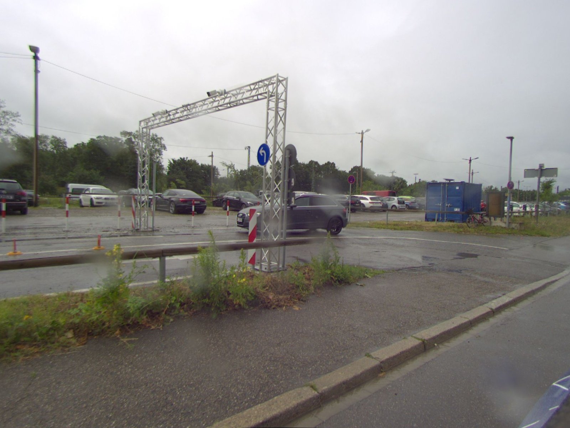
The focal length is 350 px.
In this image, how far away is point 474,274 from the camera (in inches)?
296

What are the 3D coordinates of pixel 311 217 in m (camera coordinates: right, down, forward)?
(0.96, 0.11, 12.59)

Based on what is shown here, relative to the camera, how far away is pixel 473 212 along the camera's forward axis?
18.2 metres

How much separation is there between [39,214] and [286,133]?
1544 centimetres

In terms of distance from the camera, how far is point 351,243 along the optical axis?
11517mm

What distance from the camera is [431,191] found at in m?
21.1

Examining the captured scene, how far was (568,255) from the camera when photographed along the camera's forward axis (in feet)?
35.7

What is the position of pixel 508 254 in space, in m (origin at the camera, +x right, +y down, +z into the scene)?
(6.68, 1.17, 10.69)

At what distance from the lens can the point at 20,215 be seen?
1576 centimetres

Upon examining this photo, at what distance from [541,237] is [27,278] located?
1855cm

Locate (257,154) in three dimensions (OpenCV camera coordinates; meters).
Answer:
(-0.55, -1.12, 6.92)

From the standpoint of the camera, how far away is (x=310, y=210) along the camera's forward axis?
1258cm

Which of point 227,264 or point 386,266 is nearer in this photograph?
point 227,264

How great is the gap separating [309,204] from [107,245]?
686 cm

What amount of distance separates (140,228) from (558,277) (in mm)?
11508

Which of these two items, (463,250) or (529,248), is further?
(529,248)

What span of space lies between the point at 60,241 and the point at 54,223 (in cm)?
511

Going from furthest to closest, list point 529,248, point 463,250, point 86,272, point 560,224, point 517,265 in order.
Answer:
1. point 560,224
2. point 529,248
3. point 463,250
4. point 517,265
5. point 86,272

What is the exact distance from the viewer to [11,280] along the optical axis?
5102 millimetres

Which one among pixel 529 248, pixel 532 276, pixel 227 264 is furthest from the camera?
pixel 529 248

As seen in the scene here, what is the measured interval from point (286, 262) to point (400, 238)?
6978mm

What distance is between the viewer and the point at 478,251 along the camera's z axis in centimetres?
1102

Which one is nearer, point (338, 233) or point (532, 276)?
point (532, 276)
